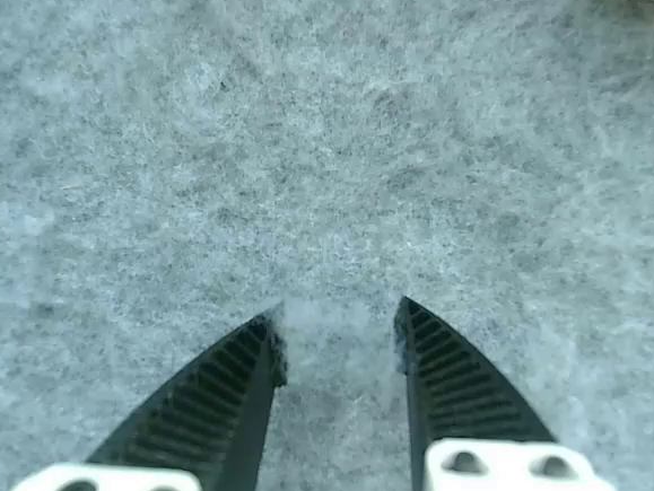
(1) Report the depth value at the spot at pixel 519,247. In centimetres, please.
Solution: Looks like 13.0 centimetres.
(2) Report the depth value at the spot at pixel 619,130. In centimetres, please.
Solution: It's roughly 13.1 centimetres from the lens.
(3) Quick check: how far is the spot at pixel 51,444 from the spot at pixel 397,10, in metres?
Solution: Roughly 0.145 metres.
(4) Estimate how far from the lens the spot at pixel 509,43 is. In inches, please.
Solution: Looks like 5.2 inches.
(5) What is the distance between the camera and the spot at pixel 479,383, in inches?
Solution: Approximately 4.0 inches.
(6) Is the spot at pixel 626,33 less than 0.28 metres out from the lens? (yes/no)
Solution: yes
